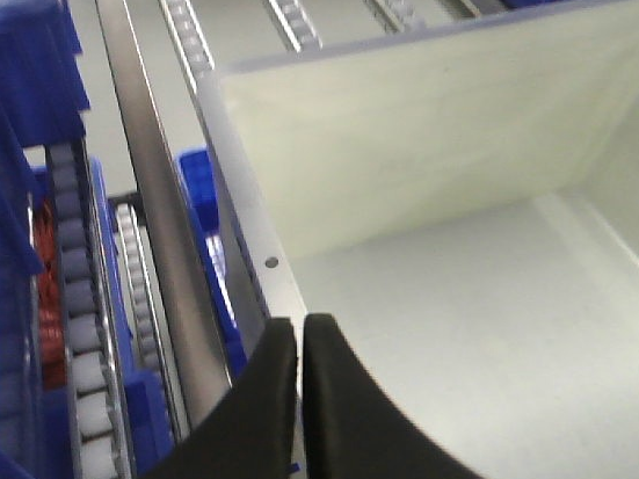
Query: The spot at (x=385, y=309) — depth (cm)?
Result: 49.6 cm
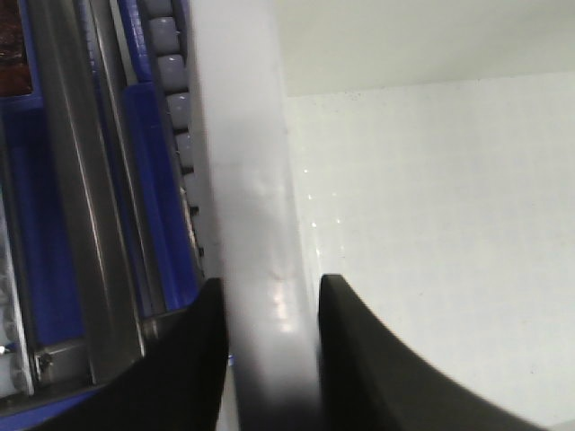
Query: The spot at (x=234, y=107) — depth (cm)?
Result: 8.9 cm
